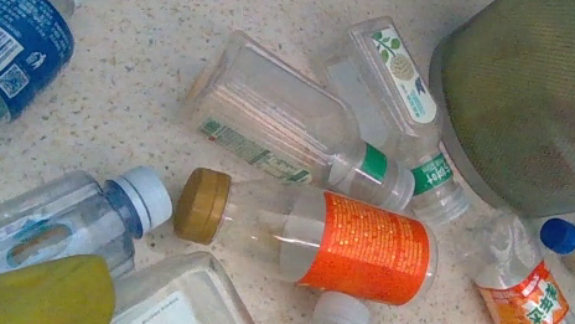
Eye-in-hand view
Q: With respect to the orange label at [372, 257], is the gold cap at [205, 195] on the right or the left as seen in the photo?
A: left
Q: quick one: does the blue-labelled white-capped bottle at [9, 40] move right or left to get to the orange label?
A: right
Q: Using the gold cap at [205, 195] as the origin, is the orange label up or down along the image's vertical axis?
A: down
